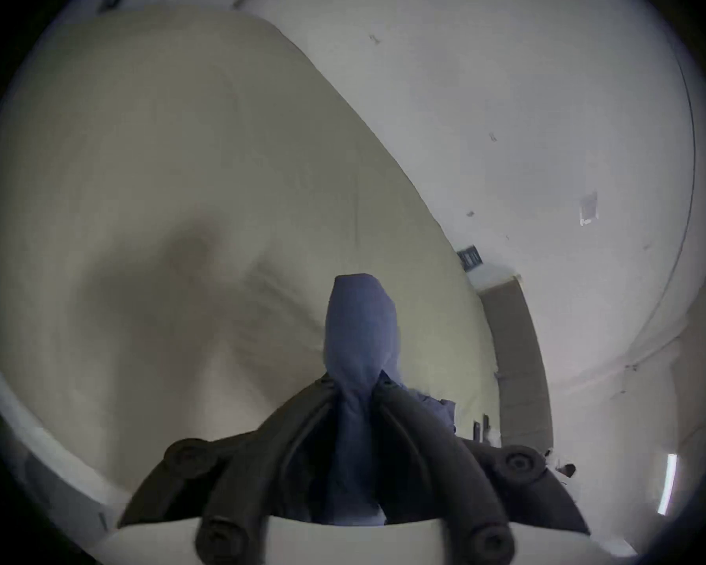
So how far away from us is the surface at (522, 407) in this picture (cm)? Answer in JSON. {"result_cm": 78.4}
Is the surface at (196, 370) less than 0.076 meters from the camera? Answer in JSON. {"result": false}
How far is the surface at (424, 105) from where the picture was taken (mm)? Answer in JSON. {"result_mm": 734}
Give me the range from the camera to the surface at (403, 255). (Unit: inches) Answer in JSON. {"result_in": 21.3}
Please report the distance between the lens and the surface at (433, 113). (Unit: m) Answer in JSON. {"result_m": 0.751}
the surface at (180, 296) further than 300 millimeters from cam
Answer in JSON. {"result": false}
